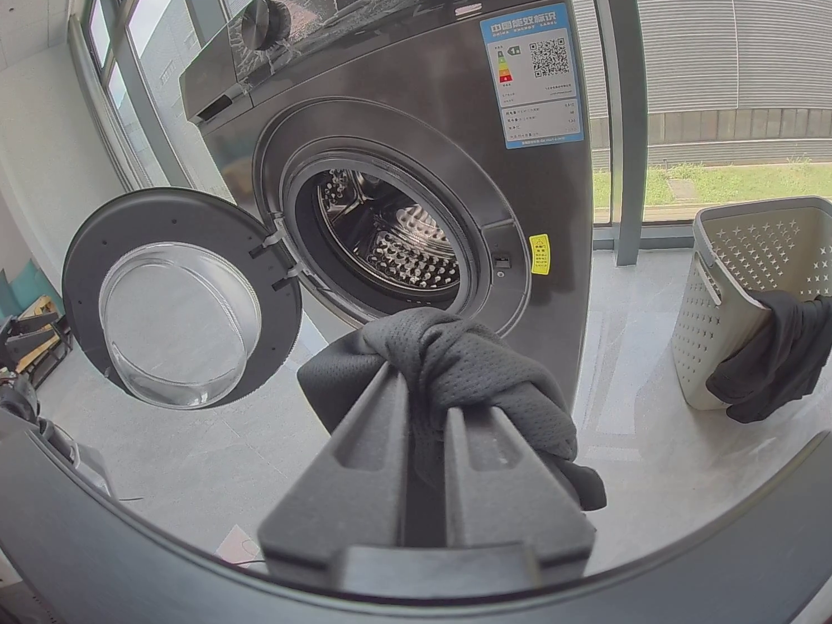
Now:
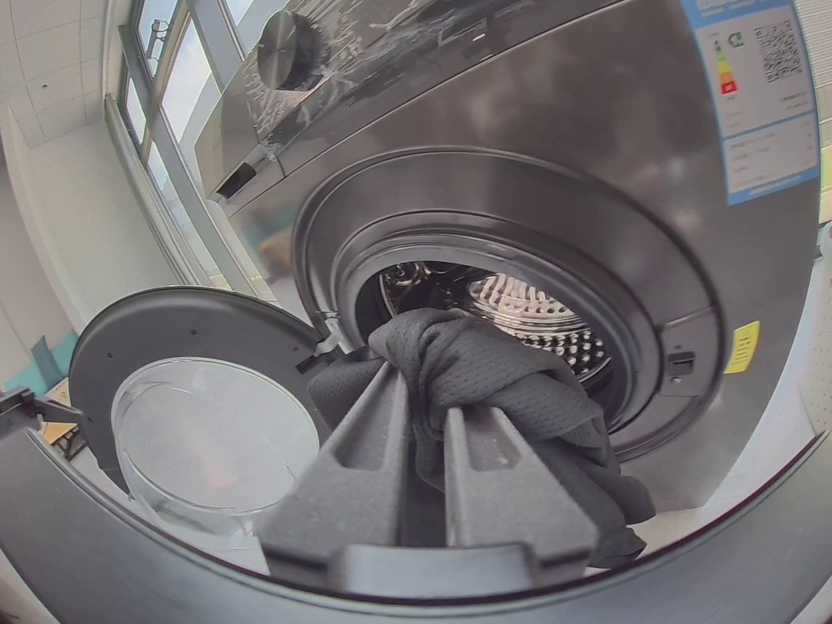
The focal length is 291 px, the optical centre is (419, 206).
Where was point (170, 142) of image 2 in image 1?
[133, 64]
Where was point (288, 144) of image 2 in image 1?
[257, 85]
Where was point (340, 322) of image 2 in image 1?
[285, 220]
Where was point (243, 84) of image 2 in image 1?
[228, 38]
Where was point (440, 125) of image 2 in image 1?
[348, 85]
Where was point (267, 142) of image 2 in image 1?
[243, 82]
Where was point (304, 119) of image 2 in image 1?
[269, 70]
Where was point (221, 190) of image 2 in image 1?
[201, 114]
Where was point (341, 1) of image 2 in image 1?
[298, 0]
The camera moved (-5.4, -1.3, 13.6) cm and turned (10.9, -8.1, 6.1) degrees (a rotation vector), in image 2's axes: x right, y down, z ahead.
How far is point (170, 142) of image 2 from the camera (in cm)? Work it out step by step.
Same point in image 1: (133, 64)
Lens distortion: too large to triangulate
Depth ≈ 203.8 cm
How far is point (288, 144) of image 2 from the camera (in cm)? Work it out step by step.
Same point in image 1: (257, 85)
Lens distortion: too large to triangulate
Depth ≈ 24.2 cm
